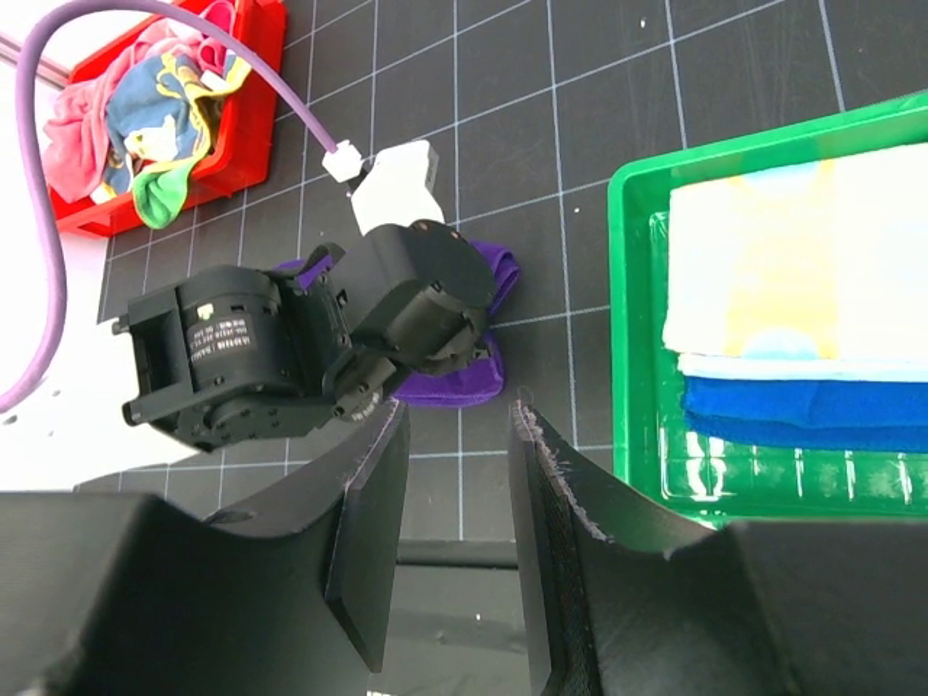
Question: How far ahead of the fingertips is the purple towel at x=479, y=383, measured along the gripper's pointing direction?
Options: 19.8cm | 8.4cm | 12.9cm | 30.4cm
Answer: 19.8cm

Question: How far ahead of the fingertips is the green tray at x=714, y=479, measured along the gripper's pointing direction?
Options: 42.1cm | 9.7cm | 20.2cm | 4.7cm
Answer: 9.7cm

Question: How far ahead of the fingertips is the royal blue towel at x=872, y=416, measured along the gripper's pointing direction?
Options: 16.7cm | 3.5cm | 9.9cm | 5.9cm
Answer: 9.9cm

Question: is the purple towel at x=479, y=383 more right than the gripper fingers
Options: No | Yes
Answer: Yes

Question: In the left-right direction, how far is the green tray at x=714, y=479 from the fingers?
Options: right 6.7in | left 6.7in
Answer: right 6.7in

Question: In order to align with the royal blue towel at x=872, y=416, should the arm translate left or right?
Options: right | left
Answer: right

